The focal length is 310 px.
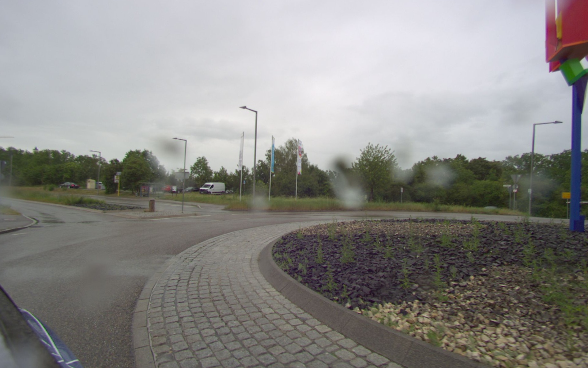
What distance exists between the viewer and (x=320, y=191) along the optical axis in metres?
62.3

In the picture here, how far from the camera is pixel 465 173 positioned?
211 ft

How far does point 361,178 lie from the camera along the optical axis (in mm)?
34259

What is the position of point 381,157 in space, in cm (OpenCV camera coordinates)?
(1053, -280, 3502)

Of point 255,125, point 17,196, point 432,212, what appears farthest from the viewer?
point 17,196

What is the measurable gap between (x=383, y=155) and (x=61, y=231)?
100 ft

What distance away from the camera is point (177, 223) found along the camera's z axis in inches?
578

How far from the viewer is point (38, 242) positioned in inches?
370

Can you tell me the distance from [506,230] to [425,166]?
67313mm

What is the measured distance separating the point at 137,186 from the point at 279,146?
84.5ft

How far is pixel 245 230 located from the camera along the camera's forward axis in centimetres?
1168

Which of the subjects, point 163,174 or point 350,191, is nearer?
point 350,191

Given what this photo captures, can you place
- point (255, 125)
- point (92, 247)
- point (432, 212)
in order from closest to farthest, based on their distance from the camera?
point (92, 247), point (432, 212), point (255, 125)

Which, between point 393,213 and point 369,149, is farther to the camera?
point 369,149

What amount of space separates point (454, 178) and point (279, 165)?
3346 cm

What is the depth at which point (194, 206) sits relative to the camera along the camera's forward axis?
107ft

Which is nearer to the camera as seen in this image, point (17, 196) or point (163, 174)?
point (17, 196)

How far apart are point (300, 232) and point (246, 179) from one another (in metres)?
53.5

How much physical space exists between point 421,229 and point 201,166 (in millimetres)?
55220

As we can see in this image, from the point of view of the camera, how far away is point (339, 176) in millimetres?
60426

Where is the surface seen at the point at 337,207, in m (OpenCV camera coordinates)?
(3.97, 1.95, 25.09)

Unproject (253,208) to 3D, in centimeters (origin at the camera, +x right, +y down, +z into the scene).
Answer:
(-296, 210, 2532)

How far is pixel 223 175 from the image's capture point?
6527 centimetres
